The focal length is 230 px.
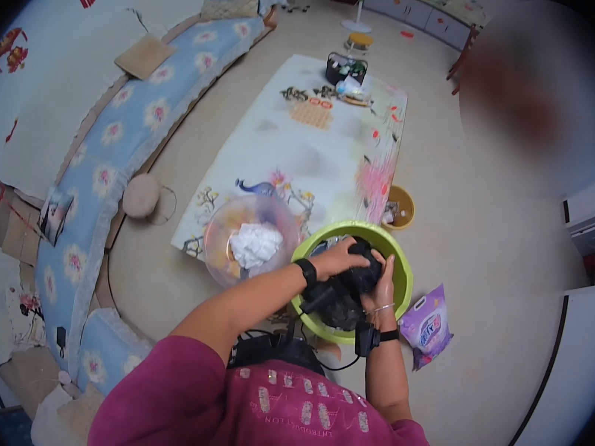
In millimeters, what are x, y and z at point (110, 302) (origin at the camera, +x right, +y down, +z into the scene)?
(-1250, 513, 1079)

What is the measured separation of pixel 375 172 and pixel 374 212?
7.68 inches

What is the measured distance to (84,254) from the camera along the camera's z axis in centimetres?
89.8

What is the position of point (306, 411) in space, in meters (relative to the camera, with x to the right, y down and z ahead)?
(0.012, 0.224, 0.204)

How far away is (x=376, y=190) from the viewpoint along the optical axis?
96.5cm

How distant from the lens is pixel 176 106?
127.3cm

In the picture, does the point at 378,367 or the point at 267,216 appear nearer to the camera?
the point at 378,367

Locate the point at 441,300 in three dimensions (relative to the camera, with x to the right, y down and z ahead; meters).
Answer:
(0.863, 0.447, 1.112)

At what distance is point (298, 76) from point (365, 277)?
3.898ft

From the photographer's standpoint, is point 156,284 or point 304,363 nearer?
point 304,363

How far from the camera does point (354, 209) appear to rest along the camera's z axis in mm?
934

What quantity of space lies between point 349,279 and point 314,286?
0.404ft

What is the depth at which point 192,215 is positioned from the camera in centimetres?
91.5

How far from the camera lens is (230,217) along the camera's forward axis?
2.893 ft

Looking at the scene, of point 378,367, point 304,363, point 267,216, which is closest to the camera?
point 378,367

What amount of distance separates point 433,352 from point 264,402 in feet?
4.395

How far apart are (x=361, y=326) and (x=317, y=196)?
633mm

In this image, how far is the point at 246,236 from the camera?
0.837 m

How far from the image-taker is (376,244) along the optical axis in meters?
0.749

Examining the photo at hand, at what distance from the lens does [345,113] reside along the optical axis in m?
1.076

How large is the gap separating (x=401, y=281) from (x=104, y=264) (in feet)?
5.632

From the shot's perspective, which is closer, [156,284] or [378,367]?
[378,367]

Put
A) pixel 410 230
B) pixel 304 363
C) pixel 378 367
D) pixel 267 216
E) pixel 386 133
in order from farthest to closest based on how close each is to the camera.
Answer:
pixel 410 230 → pixel 386 133 → pixel 267 216 → pixel 304 363 → pixel 378 367
